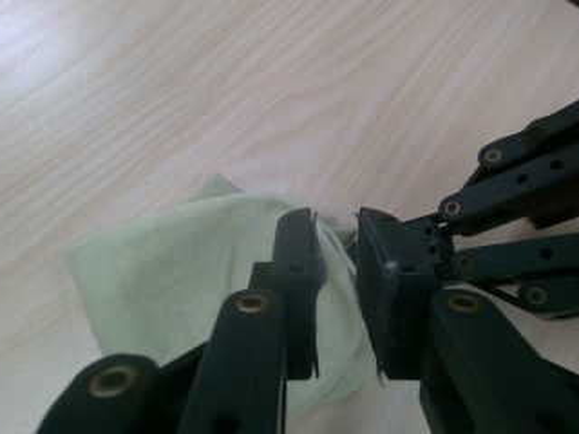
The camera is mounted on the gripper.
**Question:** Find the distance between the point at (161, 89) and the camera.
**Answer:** ~195 millimetres

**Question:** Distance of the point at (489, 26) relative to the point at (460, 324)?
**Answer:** ~263 millimetres

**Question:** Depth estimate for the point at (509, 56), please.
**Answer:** ~247 millimetres

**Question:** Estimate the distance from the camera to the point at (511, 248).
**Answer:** ~122 millimetres

